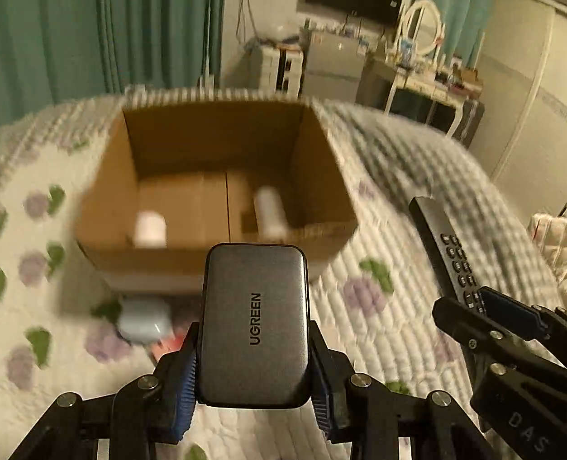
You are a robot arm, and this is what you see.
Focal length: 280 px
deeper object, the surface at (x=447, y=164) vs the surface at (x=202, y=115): The surface at (x=447, y=164)
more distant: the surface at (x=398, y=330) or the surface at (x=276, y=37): The surface at (x=276, y=37)
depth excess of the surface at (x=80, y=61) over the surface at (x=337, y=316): 89.4cm
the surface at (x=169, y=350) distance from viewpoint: 20.5cm
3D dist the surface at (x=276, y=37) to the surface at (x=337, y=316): 171.4cm
